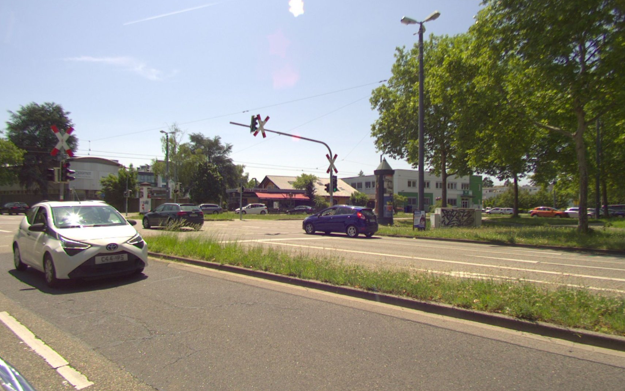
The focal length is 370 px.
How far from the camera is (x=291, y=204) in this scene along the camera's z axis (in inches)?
2617

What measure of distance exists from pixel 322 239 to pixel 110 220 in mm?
7750

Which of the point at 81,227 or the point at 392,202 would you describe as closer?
the point at 81,227

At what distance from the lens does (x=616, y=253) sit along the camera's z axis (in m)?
11.7

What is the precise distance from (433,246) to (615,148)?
38939mm

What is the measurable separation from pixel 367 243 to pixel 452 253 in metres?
3.06

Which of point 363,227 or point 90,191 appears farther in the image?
point 90,191

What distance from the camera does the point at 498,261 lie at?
9.05 metres

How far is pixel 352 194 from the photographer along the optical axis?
230 feet

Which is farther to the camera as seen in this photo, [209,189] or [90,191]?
[90,191]

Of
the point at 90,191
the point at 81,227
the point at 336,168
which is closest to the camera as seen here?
the point at 81,227

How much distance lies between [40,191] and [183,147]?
109 feet

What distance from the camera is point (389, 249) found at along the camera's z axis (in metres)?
11.1

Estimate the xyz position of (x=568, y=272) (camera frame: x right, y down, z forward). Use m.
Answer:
(5.23, 1.52, 7.57)

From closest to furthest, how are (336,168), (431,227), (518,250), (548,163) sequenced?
(518,250)
(431,227)
(336,168)
(548,163)

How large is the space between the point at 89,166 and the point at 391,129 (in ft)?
189

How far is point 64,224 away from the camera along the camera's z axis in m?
7.23

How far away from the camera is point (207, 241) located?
8.59 m

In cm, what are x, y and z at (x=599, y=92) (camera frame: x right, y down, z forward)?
(1119, -389, 1451)

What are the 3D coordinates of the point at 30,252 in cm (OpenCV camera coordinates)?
(-546, 106, 697)

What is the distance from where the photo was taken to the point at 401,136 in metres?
33.4

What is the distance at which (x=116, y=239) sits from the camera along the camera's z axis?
7.50 metres

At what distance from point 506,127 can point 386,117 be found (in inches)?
495
